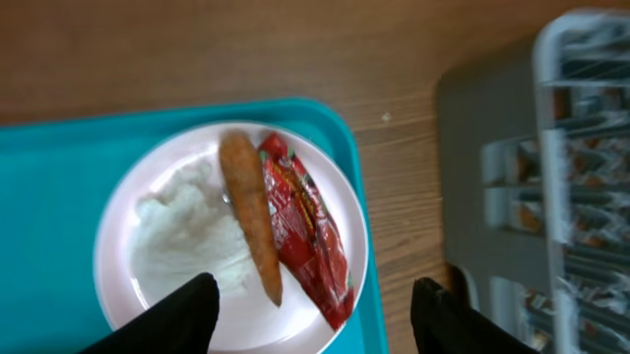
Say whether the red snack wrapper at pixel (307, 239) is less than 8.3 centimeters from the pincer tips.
Nope.
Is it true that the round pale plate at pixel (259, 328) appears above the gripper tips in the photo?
Nope.
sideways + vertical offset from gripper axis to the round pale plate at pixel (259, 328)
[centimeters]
Left by 4.2 centimeters; down by 13.8 centimeters.
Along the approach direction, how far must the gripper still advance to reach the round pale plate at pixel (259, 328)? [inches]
3.8 inches.
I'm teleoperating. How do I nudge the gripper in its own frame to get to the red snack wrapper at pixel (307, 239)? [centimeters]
Left by 0.5 centimeters; down by 6.6 centimeters; forward by 11.3 centimeters.
